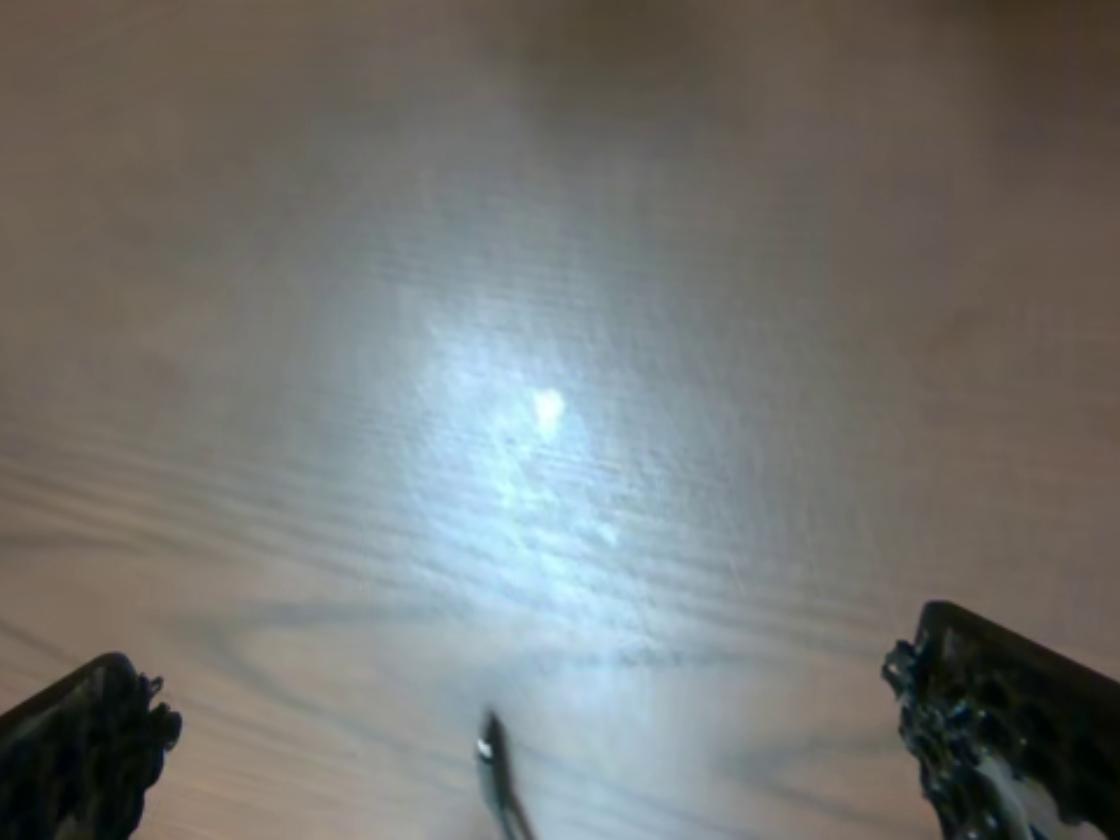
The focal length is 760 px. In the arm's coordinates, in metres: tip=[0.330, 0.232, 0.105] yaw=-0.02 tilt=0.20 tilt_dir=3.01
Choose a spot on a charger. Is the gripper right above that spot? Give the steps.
Charger: at (500, 771)
Spot straight below the gripper: (589, 375)
Gap right in the picture ≈ -0.025 m
Gap up in the picture ≈ -0.158 m
Picture right, in the arm's axes = (cos(yaw), sin(yaw)) = (cos(-0.02), sin(-0.02)) = (1.000, -0.020)
Picture up, in the arm's axes = (-sin(yaw), cos(yaw)) = (0.020, 1.000)
Move = gap right × picture right + gap up × picture up = -0.025 × (1.000, -0.020) + (-0.158) × (0.020, 1.000) = (-0.028, -0.158) m
Goal = tip + move = (0.330, 0.232) + (-0.028, -0.158) = (0.302, 0.074) m
Length of the move = √((-0.028)² + (-0.158)²) = 0.160 m
Lined up (within 0.02 m)? 0.160 ≥ 0.02, so no
